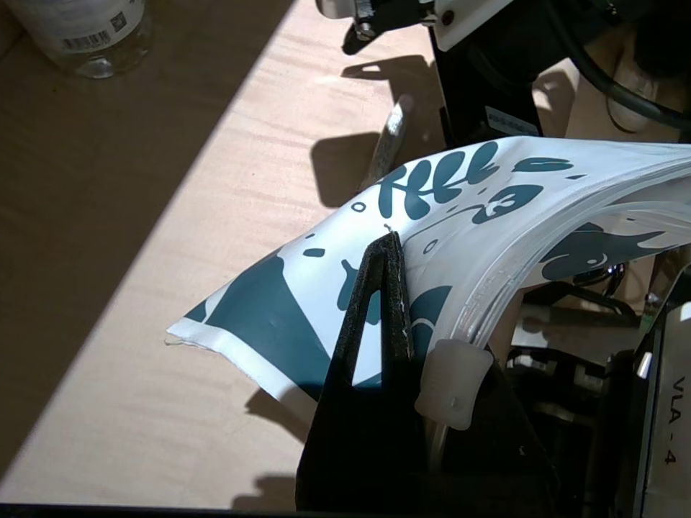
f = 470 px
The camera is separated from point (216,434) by 22.5 cm.
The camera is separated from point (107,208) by 27.0 cm.
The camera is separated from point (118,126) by 29.1 cm.
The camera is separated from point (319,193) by 27.7 cm.
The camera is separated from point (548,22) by 17.5 cm.
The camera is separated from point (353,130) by 29.4 cm.
